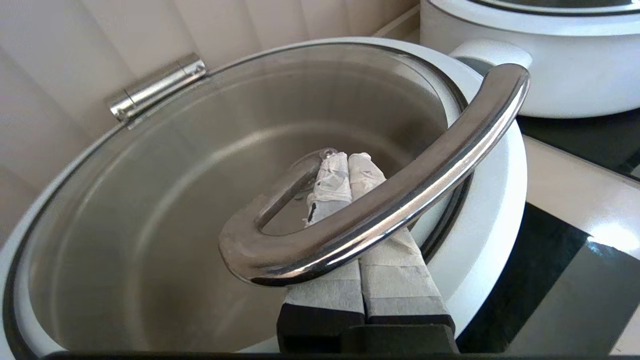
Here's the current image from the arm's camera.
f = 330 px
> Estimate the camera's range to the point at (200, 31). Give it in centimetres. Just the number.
38.0
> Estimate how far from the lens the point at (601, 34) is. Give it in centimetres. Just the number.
27.4
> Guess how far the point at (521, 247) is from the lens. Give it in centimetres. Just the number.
29.6
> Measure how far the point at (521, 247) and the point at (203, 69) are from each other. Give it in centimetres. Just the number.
37.6
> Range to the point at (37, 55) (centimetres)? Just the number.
29.8
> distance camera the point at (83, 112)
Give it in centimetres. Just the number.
34.2
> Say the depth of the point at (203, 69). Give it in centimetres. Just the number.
36.7
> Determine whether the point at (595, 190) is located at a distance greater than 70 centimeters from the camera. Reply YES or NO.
NO.
